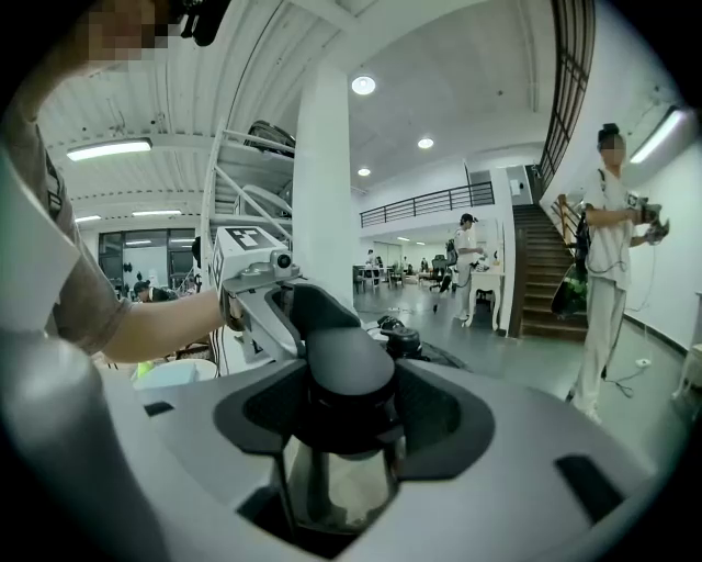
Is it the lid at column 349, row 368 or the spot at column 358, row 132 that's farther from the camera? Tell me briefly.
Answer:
The spot at column 358, row 132.
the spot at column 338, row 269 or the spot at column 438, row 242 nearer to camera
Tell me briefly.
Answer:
Closer: the spot at column 338, row 269
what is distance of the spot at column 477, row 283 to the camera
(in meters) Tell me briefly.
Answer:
Roughly 1.92 m.
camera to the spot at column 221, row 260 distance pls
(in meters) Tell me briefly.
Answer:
Estimated at 0.15 m.
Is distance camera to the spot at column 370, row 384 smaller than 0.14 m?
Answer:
yes
